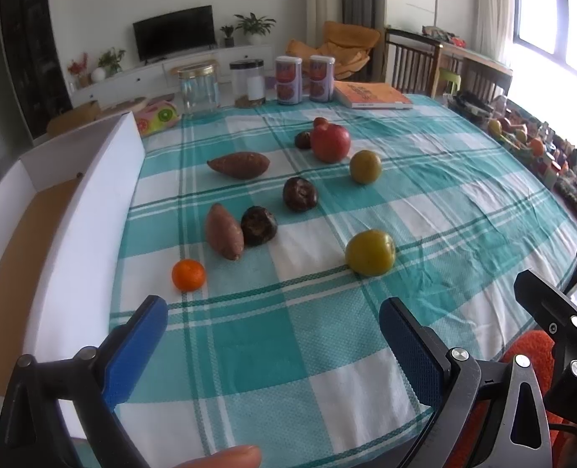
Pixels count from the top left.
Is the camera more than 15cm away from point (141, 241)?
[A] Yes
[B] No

[A] Yes

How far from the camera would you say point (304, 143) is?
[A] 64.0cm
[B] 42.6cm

[B] 42.6cm

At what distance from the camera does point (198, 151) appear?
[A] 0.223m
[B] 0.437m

[B] 0.437m

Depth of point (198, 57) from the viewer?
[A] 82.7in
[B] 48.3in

[A] 82.7in

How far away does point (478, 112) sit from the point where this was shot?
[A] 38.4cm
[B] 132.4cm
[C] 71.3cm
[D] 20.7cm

[C] 71.3cm

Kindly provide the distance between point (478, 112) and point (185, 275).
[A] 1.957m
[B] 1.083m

[B] 1.083m

